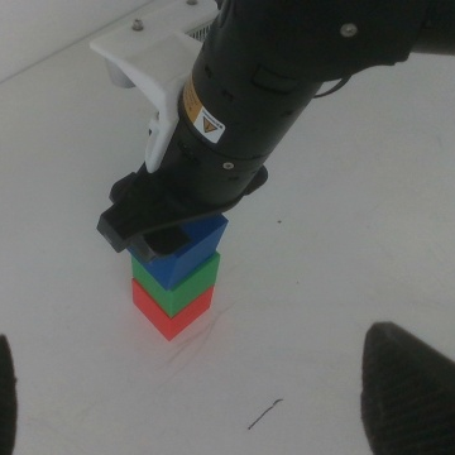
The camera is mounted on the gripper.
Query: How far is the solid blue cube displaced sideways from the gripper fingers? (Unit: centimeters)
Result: 0.7 centimetres left.
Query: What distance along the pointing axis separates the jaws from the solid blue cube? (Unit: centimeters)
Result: 26.5 centimetres.
